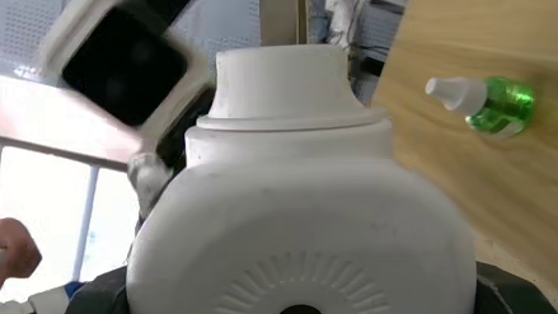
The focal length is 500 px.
Would pulling the white cap at (462, 95) to the right bring it closer to the centre of the photo?
=> no
Scanning the photo from its right edge to its left, does the centre come after or before the bottle at (496, 104)?
=> after
